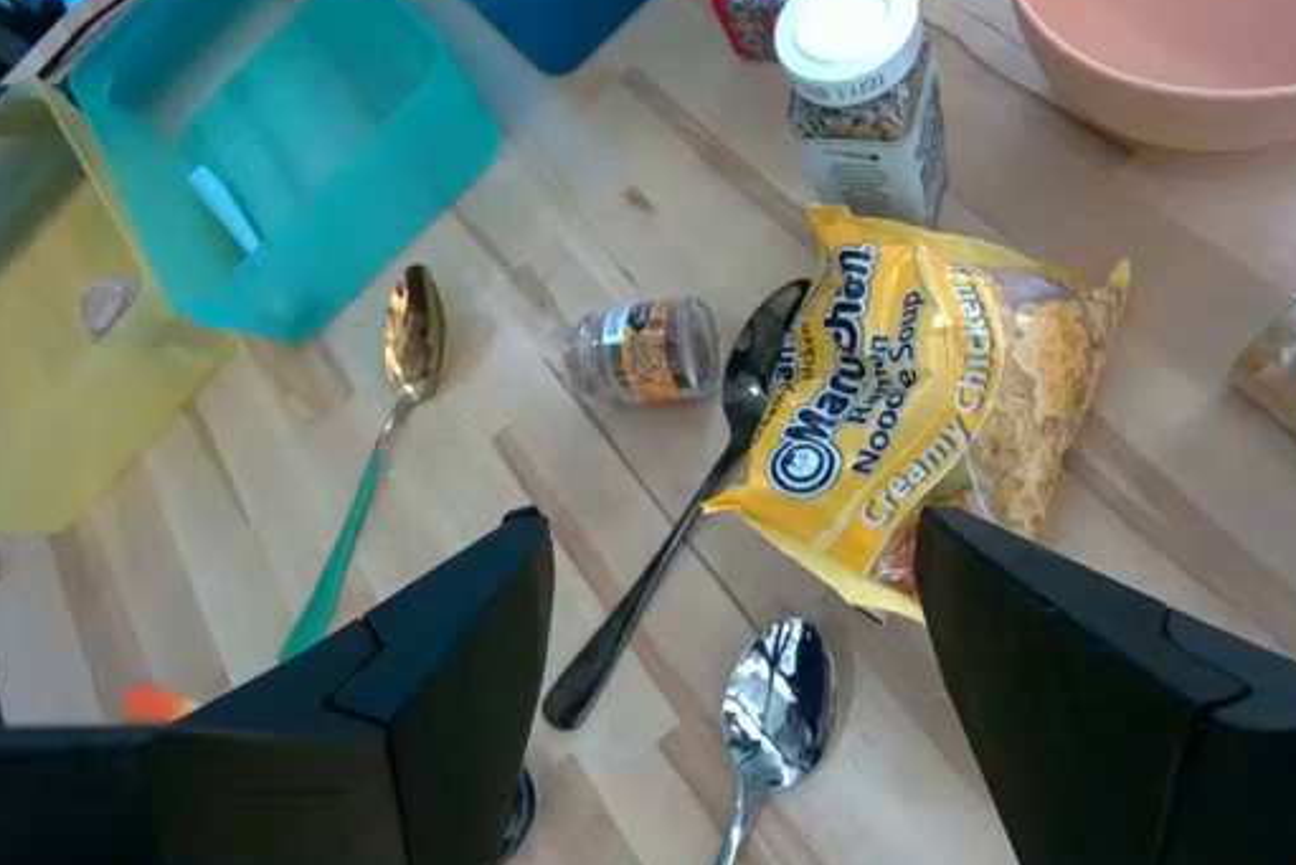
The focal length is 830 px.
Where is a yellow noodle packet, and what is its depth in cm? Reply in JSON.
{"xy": [952, 333], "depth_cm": 26.1}
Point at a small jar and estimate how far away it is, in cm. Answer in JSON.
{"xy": [642, 346], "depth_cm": 32.5}
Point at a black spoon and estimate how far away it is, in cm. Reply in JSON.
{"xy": [757, 353], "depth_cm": 32.3}
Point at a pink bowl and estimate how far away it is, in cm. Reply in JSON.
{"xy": [1213, 54], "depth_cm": 30.8}
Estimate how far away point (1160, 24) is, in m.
0.318
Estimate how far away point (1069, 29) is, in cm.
30.8
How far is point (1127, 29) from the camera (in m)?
0.320
